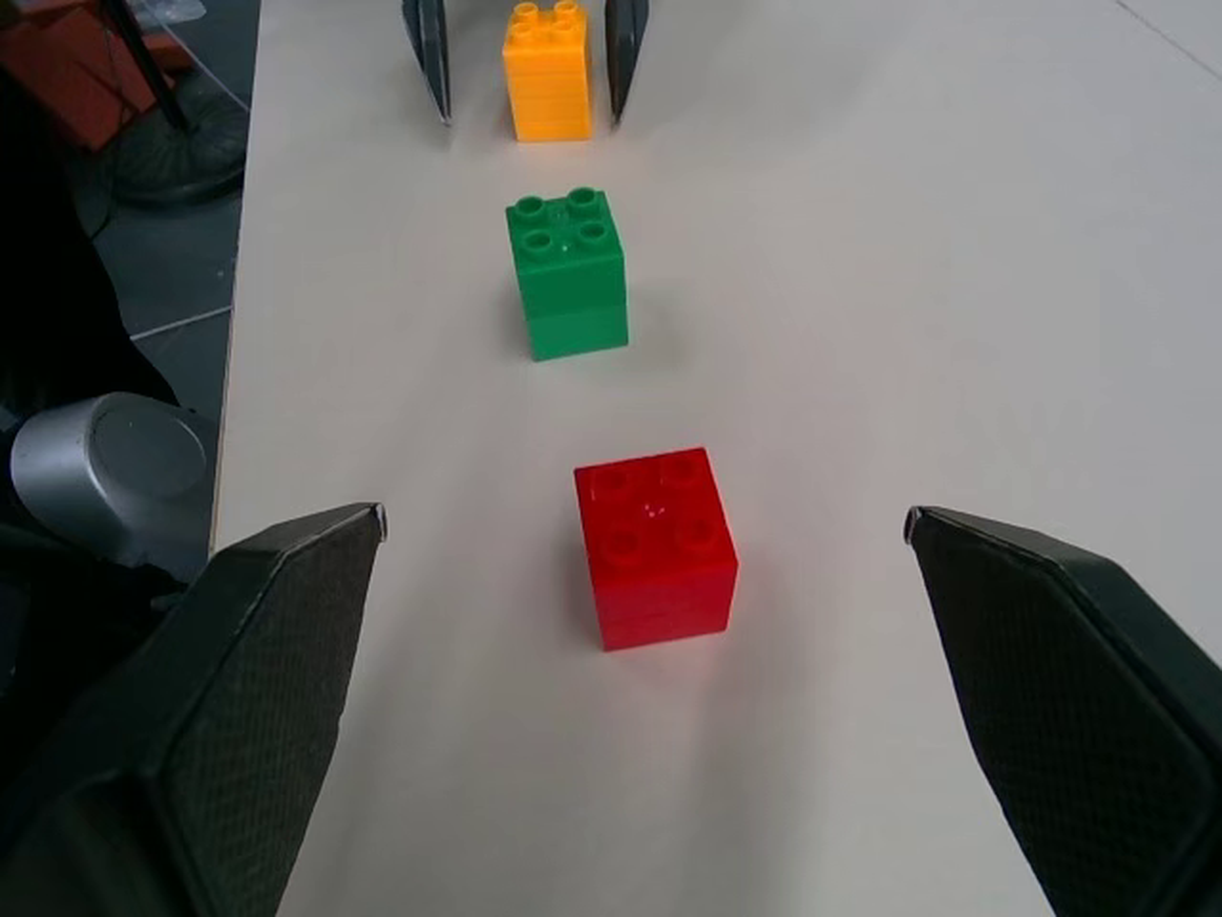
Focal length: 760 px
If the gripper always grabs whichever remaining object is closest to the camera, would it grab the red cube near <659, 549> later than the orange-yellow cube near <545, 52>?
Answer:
no
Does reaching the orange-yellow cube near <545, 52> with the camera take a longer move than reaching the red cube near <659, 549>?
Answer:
yes
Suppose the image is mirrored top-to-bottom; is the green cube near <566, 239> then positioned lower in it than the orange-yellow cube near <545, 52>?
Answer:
no
